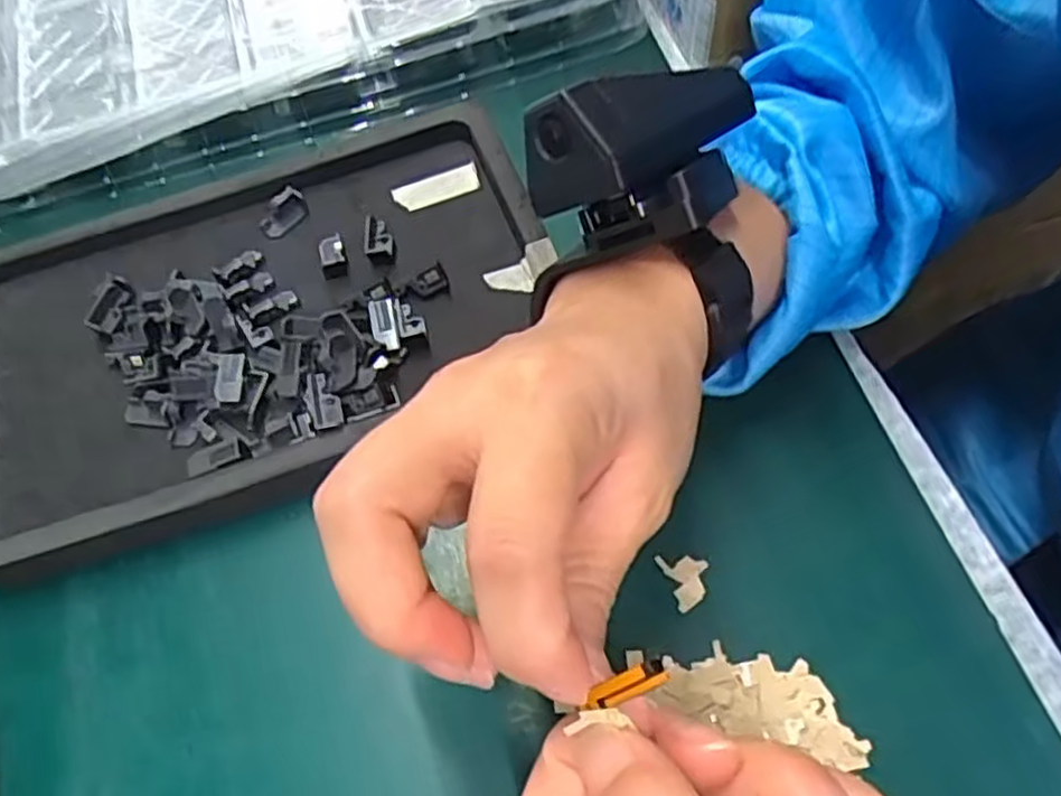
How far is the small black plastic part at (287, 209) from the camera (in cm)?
35.5
